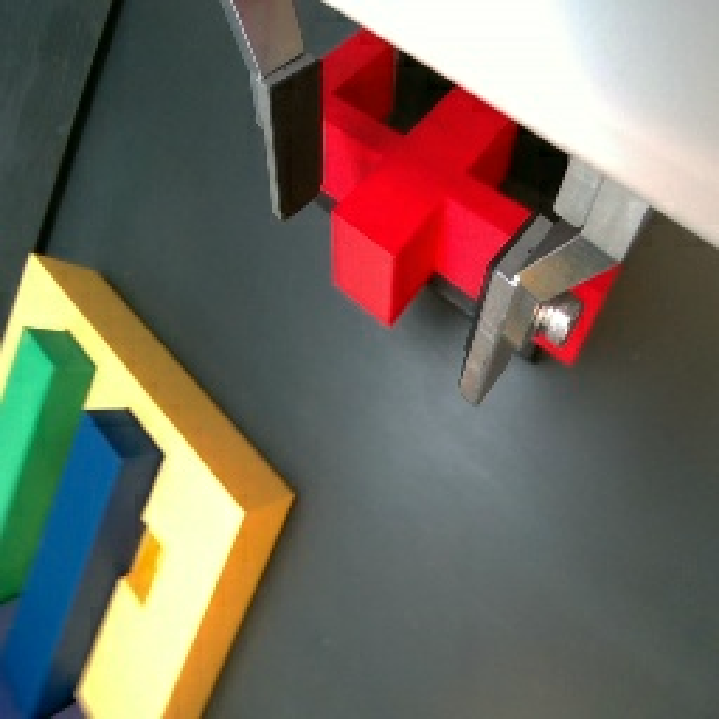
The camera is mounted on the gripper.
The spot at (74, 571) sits 24 cm from the camera.
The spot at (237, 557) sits 24 cm from the camera.
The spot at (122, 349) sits 28 cm from the camera.
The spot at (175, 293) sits 33 cm from the camera.
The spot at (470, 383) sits 14 cm from the camera.
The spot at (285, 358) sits 29 cm from the camera.
